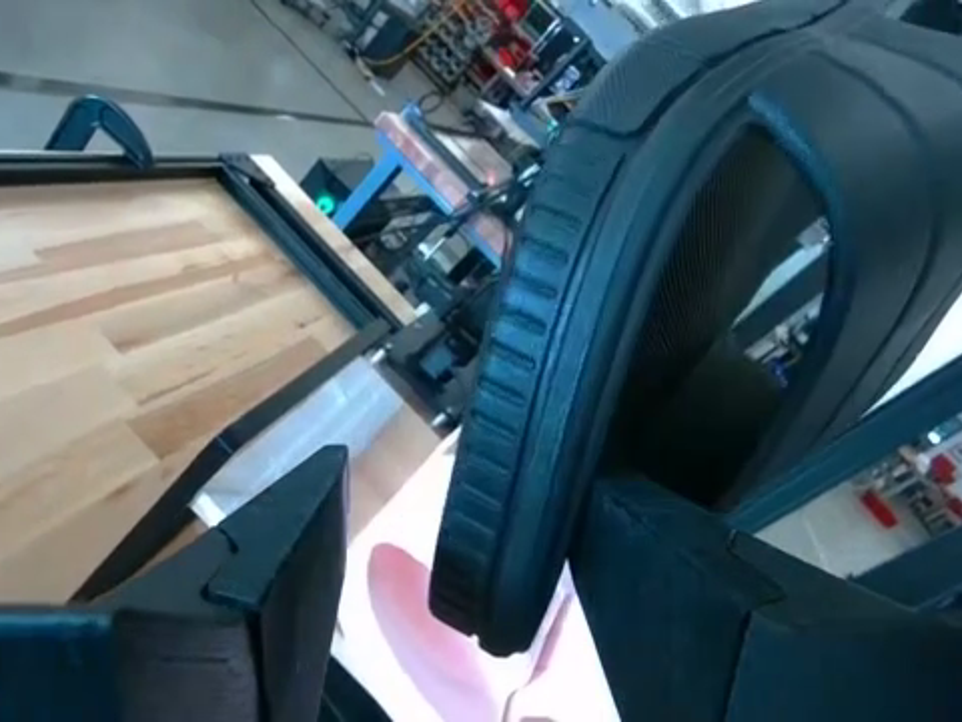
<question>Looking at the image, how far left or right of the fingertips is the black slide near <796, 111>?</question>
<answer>Right by 4.3 cm.</answer>
